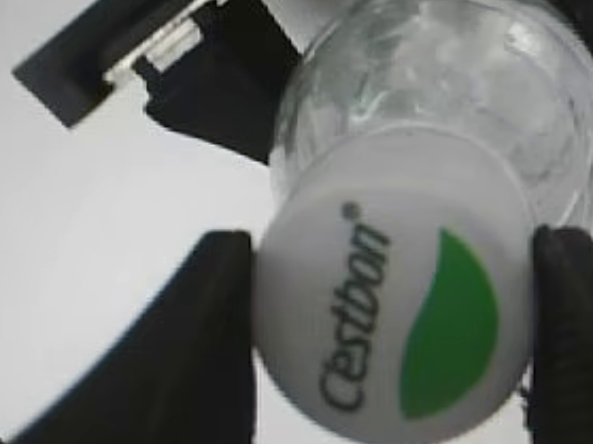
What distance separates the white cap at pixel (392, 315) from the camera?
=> The distance from the camera to the white cap at pixel (392, 315) is 0.102 meters.
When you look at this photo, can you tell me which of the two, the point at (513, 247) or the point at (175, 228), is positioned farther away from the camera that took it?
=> Between the point at (513, 247) and the point at (175, 228), the object deeper in the scene is the point at (175, 228).
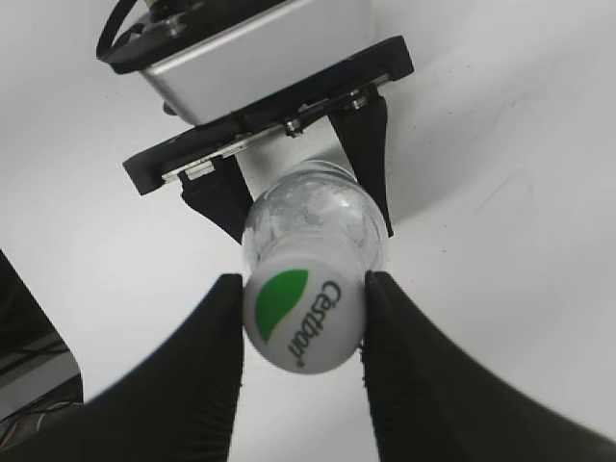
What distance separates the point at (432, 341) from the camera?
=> The distance from the camera to the point at (432, 341) is 0.086 meters.
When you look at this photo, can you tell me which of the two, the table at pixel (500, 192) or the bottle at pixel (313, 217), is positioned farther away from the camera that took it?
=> Between the table at pixel (500, 192) and the bottle at pixel (313, 217), the object deeper in the scene is the table.
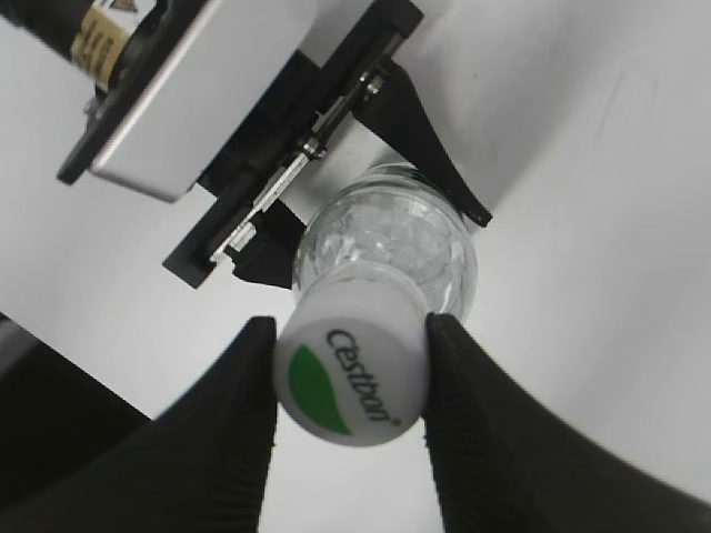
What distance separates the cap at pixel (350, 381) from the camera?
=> The distance from the camera to the cap at pixel (350, 381) is 0.102 meters.
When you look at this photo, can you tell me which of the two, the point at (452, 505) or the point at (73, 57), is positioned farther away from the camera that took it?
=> Between the point at (452, 505) and the point at (73, 57), the object deeper in the scene is the point at (73, 57).
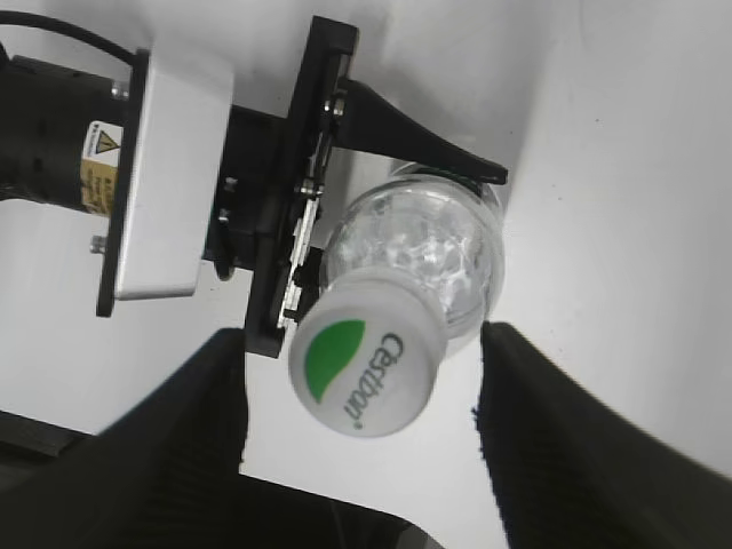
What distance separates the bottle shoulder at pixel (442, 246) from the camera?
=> The distance from the camera to the bottle shoulder at pixel (442, 246) is 0.152 meters.
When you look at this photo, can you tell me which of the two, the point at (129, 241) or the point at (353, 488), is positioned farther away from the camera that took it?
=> Between the point at (129, 241) and the point at (353, 488), the object deeper in the scene is the point at (353, 488).
